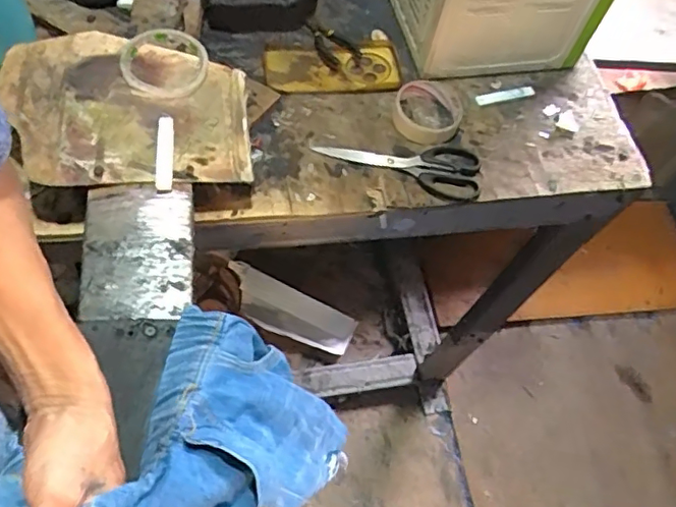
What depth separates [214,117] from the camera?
60.2cm

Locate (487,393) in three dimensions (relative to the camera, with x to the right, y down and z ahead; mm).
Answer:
(367, 345, 1467)

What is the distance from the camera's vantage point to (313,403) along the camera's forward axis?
517 mm

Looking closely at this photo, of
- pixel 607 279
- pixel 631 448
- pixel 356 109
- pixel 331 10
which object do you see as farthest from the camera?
pixel 607 279

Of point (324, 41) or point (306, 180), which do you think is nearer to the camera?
point (306, 180)

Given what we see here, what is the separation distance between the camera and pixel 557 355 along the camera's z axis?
4.919 feet

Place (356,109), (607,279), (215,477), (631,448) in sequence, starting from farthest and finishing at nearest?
(607,279)
(631,448)
(356,109)
(215,477)

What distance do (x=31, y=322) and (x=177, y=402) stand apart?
0.111 metres

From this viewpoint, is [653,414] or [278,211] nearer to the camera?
[278,211]

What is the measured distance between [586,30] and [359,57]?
0.290 meters

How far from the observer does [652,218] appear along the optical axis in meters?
1.612

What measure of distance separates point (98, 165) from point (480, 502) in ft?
3.728

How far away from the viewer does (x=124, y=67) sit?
0.604 m

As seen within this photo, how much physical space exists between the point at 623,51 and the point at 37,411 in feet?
4.394

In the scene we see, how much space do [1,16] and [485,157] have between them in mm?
558

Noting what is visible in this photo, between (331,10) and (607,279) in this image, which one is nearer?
(331,10)

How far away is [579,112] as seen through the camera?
76.3cm

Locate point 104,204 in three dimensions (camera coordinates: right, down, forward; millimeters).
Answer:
(-216, -46, 551)

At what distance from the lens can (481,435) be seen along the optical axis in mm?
1383

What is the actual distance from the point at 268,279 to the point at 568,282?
2.564 ft

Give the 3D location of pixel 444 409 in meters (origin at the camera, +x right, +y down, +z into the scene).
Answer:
(0.249, 0.367, 1.395)

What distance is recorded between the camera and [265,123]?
66.5cm

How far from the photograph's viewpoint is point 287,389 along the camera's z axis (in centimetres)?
49.1
